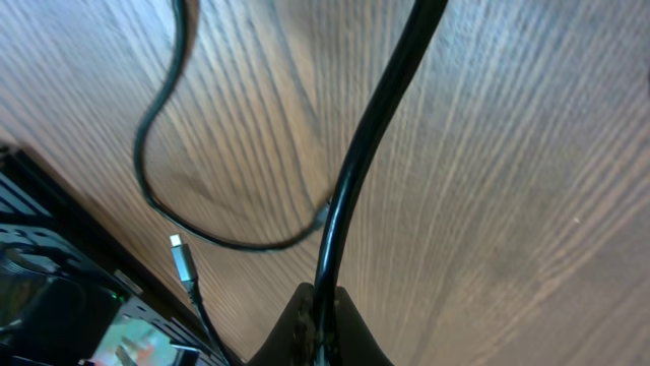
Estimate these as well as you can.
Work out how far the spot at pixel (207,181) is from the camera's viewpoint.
The spot at pixel (207,181) lies at roughly 20.8 cm from the camera.

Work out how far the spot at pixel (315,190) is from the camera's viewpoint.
The spot at pixel (315,190) lies at roughly 19.7 cm from the camera.

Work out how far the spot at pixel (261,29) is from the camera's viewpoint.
The spot at pixel (261,29) lies at roughly 12.9 cm from the camera.

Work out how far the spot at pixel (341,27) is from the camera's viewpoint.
The spot at pixel (341,27) lies at roughly 12.3 cm from the camera.

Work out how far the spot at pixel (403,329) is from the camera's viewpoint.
The spot at pixel (403,329) lies at roughly 34.4 cm from the camera.

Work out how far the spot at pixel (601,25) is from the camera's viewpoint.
The spot at pixel (601,25) lies at roughly 10.8 cm from the camera.

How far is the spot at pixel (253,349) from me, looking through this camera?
The photo places the spot at pixel (253,349) at a depth of 51.7 cm.

